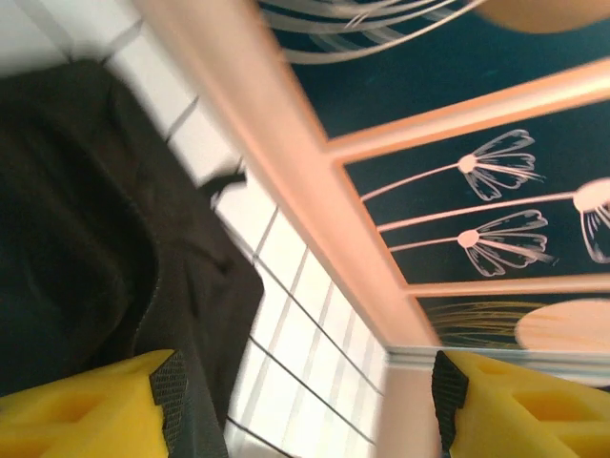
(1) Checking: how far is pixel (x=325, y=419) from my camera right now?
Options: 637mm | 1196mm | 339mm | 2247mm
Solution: 637mm
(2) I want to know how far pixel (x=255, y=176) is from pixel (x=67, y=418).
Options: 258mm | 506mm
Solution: 506mm
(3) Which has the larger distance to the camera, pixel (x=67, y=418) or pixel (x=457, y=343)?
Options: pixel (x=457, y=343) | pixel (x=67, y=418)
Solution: pixel (x=457, y=343)
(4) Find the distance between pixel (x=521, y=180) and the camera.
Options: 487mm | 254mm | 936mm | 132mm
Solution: 487mm
